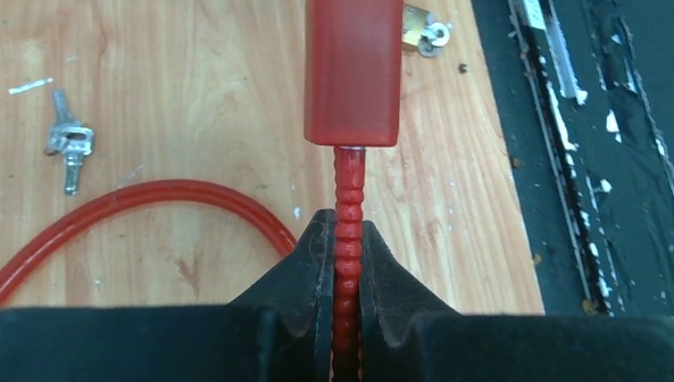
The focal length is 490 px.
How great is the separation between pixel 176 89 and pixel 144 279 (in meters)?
0.118

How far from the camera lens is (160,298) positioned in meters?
0.285

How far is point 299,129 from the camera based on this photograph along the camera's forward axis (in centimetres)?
31.0

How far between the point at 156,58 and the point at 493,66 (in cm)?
22.7

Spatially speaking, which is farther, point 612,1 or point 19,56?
point 612,1

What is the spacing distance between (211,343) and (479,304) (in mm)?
278

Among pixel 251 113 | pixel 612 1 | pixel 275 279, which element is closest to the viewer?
pixel 275 279

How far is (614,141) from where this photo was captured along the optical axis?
31.6 centimetres

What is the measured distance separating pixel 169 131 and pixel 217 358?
0.292 meters

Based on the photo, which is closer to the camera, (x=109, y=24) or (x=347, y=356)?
(x=347, y=356)

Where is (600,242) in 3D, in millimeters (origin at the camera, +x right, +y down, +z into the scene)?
(164, 32, 302)

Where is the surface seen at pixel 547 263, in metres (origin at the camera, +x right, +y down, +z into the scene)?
(0.132, 0.045, 0.305)

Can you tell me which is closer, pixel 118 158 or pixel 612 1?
pixel 118 158

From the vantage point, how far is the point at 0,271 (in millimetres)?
275

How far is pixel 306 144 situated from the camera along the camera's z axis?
1.009 feet

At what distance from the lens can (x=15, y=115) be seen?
0.305 m

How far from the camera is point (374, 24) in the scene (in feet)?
0.283

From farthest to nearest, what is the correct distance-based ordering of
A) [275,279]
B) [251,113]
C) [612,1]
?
[612,1]
[251,113]
[275,279]

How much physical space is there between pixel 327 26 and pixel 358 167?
2.7 centimetres

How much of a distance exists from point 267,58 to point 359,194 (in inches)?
9.61

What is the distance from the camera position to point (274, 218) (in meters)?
0.289

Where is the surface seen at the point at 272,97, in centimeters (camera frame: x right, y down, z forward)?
(-4.1, -6.0, 31.4)

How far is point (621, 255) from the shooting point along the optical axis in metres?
0.301
